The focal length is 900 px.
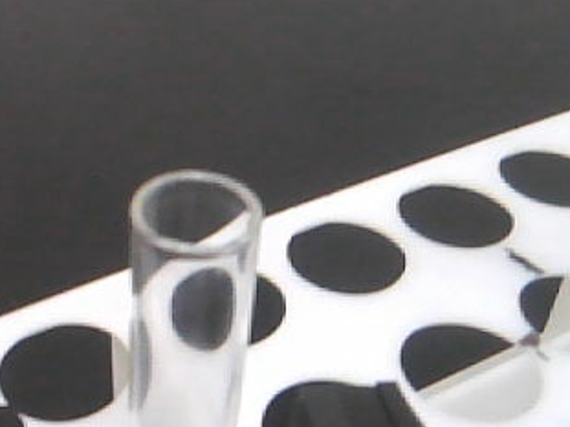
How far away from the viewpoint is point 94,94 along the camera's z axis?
1.341ft

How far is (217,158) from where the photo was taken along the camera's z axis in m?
0.37

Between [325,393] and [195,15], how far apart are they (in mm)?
391

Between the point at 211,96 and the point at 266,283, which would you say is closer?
the point at 266,283

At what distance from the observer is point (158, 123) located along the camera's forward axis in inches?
15.43

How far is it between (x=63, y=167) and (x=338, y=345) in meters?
0.23

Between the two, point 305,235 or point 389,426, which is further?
point 305,235

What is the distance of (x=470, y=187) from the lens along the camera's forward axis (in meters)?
0.21

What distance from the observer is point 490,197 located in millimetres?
204

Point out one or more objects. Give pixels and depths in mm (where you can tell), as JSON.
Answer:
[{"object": "clear glass test tube", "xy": [189, 374]}, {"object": "white rack", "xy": [418, 286], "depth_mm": 176}]

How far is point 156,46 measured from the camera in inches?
17.67

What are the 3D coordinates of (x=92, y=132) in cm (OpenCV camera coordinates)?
(-8.2, -3.5, 38.3)

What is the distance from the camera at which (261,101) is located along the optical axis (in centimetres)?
41.3

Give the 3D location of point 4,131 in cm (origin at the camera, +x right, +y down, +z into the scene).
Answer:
(-12.1, -3.6, 38.0)

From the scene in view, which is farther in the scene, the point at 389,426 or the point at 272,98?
the point at 272,98

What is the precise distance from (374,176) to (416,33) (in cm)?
13.2

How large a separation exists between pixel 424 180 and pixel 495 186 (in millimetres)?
15

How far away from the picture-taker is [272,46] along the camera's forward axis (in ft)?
1.49
